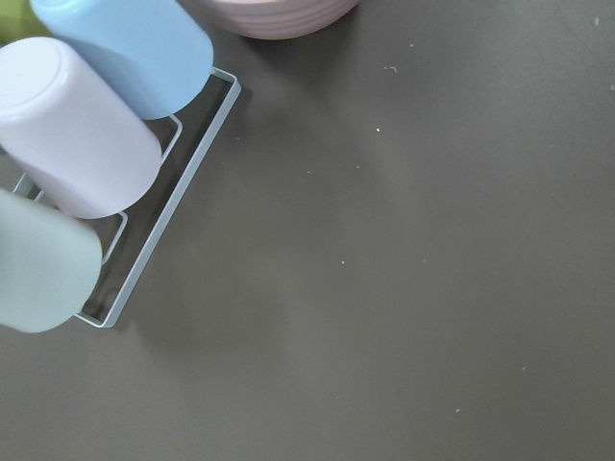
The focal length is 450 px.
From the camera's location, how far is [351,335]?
32.5 cm

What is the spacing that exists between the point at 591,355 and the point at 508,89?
8.08 inches

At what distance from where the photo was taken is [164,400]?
13.03 inches

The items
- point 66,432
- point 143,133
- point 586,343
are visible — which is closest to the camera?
point 143,133

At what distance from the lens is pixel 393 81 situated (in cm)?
36.5

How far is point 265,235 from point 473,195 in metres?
0.161

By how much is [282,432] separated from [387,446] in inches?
2.88

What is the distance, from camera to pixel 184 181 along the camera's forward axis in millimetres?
361

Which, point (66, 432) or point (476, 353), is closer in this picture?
point (476, 353)

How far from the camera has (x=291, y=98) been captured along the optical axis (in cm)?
37.3

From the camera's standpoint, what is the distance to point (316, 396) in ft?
1.047

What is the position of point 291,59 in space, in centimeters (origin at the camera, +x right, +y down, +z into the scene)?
(-1.4, -14.9, 38.1)

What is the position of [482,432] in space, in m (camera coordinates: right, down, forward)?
(0.118, 0.134, 0.300)

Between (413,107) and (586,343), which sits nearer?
(586,343)

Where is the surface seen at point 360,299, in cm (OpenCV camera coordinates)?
(3.9, 4.9, 33.0)

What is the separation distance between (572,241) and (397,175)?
5.26 inches

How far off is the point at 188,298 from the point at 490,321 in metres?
0.223

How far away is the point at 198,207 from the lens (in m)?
0.362

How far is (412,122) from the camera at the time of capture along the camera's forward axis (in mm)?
355

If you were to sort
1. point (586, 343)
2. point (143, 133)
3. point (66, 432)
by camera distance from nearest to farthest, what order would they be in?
point (143, 133) < point (586, 343) < point (66, 432)

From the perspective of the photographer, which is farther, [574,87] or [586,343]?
[574,87]

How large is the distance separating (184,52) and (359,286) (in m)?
0.197

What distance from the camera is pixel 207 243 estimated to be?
0.354 m
